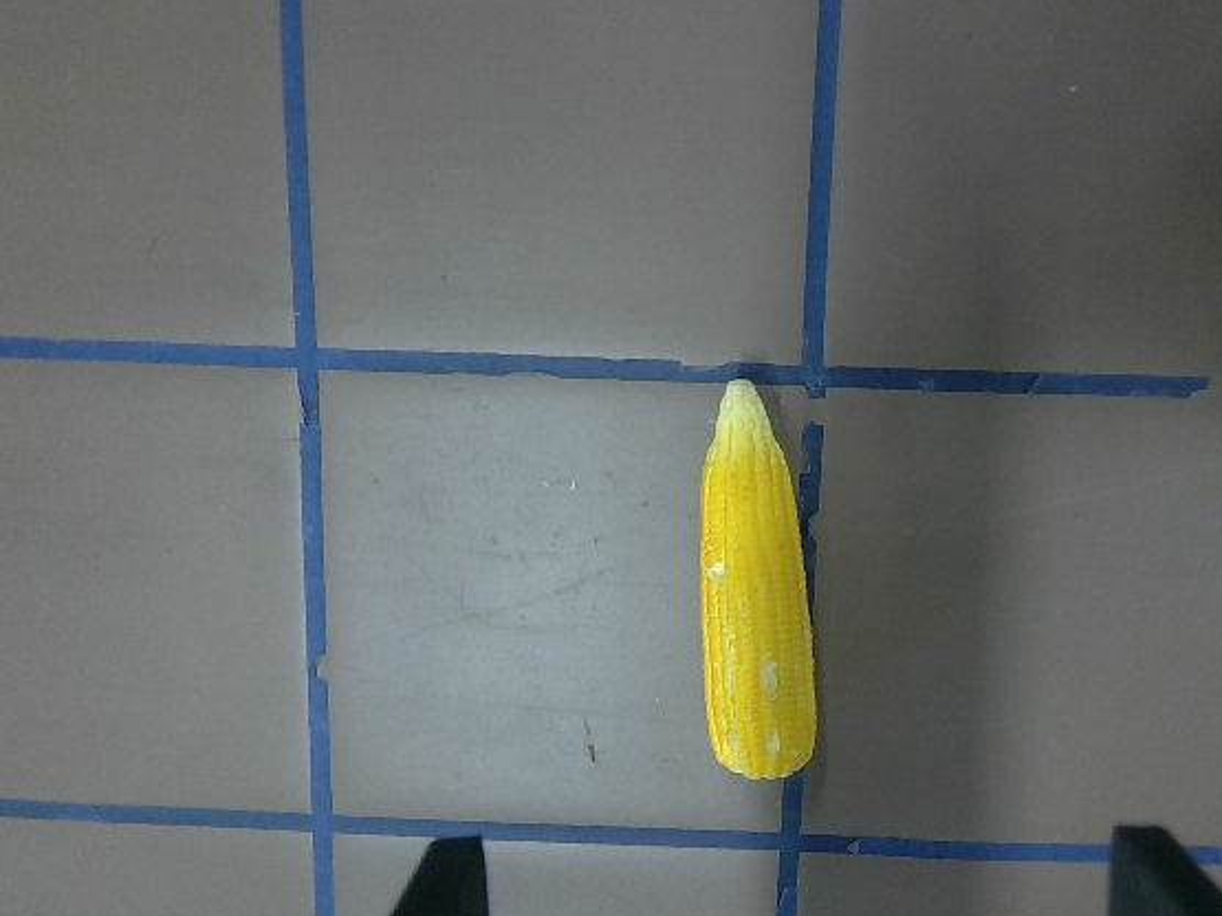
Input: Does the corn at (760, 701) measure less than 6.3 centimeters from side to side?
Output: Yes.
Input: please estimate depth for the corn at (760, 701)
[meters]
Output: It's 0.455 meters away.
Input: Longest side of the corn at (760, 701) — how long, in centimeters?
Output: Roughly 18.2 centimeters at its longest.
